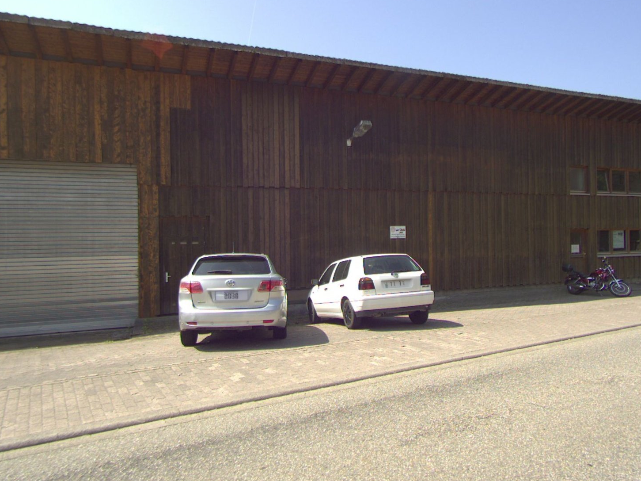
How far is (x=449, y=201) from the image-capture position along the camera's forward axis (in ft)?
50.3

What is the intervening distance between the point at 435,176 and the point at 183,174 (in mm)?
8370

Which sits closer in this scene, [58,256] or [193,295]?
[193,295]

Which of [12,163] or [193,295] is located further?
[12,163]

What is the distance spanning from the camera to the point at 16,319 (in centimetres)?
1062

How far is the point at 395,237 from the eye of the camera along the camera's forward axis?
14.5 m

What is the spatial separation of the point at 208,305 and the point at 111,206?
6763 millimetres

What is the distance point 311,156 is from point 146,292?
611 cm

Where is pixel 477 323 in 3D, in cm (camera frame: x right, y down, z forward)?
(294, 150, 833)

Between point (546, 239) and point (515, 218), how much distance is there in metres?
1.68

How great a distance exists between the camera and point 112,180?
1148 cm

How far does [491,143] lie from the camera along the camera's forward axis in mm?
16015

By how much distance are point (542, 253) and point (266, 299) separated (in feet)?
45.8

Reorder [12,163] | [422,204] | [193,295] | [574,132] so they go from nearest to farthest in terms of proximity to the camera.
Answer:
[193,295] → [12,163] → [422,204] → [574,132]

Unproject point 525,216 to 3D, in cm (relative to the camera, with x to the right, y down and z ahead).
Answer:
(771, -86, 1674)

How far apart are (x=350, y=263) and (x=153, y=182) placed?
6.24 m

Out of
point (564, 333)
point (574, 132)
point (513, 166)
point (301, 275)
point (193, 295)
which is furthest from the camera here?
point (574, 132)

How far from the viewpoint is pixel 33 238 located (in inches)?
424

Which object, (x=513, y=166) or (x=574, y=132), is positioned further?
(x=574, y=132)

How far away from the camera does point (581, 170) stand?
1794cm

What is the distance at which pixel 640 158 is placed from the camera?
62.7 feet

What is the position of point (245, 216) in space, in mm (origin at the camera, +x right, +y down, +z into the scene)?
(-2191, -671, 12592)

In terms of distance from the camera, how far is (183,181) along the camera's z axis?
1190 centimetres
